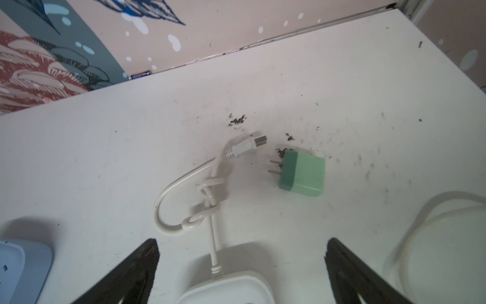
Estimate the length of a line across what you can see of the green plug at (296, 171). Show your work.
Actual span ≈ 4.8 cm
Opposite edges: (280, 168), (324, 178)
Span in the image = √((324 - 280)² + (178 - 168)²) = 45 px
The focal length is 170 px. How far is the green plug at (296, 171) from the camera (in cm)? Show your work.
Depth = focal length · actual span / span in the image = 170 · 4.8 / 45 = 18.1 cm
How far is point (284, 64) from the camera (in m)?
0.291
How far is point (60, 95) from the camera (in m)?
0.345
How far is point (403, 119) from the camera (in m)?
0.228
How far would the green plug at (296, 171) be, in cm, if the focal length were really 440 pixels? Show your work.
Depth = focal length · actual span / span in the image = 440 · 4.8 / 45 = 46.9 cm
